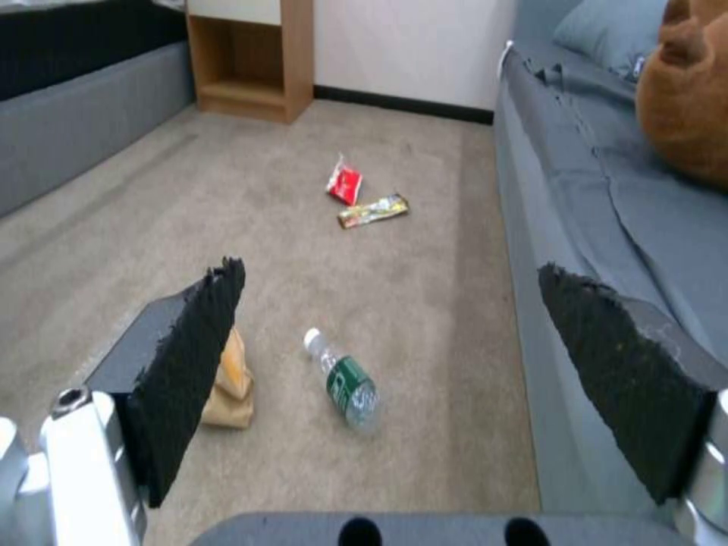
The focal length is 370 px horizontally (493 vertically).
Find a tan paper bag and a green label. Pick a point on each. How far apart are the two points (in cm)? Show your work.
Tan paper bag: at (228, 408), depth ~ 57.7 cm
Green label: at (347, 376), depth ~ 58.6 cm
Gap in the image plane ~ 18.9 cm
Depth gap = 58.6 - 57.7 = 0.9 cm
Distance = sqrt(gap in the image plane**2 + depth gap**2) = sqrt(18.9**2 + 0.9**2) = 18.9 cm
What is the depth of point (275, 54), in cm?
168.0
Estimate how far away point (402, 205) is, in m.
1.079
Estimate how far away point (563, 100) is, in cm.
73.4
